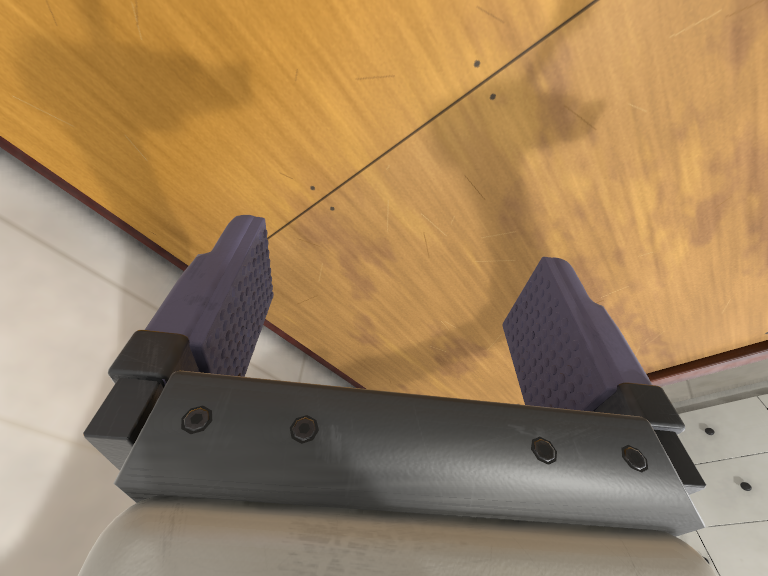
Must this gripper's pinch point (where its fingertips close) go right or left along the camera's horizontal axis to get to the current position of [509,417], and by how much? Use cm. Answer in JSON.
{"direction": "right", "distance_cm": 1.9}

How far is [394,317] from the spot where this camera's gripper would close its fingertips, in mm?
676

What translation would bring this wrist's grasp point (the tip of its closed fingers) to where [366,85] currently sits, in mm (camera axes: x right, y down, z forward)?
(-29, -272, 344)

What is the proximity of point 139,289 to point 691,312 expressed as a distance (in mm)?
1146

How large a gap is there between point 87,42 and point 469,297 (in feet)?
2.38

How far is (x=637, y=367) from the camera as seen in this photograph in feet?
0.30

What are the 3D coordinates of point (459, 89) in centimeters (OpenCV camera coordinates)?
(10.3, -27.1, 47.6)

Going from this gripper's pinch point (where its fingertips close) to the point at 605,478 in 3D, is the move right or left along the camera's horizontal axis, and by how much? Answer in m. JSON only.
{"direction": "right", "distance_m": 0.033}

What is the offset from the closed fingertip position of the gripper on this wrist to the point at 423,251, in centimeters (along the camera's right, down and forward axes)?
(7.0, -6.6, 53.8)

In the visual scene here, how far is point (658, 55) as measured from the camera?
1.457ft

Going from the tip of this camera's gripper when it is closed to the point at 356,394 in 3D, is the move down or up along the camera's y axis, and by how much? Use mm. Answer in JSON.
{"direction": "down", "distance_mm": 24}

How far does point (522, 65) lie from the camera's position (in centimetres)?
45.5

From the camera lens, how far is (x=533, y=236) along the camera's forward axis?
0.64 meters

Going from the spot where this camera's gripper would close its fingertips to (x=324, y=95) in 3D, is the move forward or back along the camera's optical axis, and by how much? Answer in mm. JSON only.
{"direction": "forward", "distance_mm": 354}

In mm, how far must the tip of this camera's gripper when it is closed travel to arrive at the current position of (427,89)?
440

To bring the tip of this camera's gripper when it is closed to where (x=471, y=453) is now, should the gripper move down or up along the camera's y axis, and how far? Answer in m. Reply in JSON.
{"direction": "down", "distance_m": 0.033}

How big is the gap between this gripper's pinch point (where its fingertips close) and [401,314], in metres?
0.67

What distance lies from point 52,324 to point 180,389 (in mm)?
661

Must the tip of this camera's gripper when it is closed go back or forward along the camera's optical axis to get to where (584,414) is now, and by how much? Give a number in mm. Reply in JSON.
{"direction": "back", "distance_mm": 61}

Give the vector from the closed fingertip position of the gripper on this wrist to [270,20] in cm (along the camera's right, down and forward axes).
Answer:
(-14.5, -32.4, 29.7)
